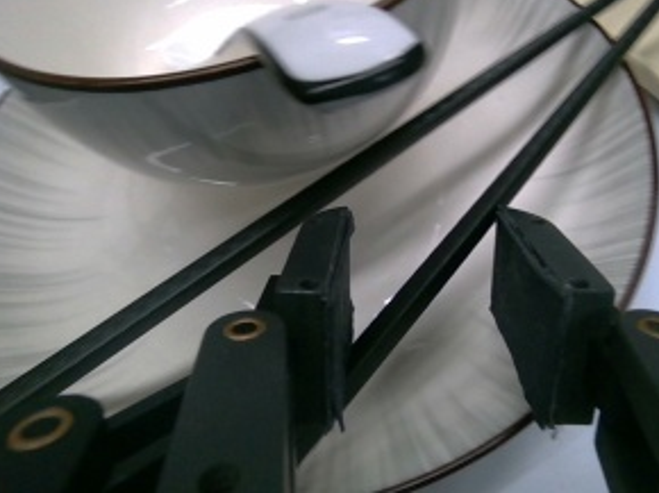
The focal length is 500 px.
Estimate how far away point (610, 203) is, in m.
0.120
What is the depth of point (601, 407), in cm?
7.0
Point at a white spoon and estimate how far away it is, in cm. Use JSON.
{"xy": [335, 44], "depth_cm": 6.0}
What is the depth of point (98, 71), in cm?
12.6
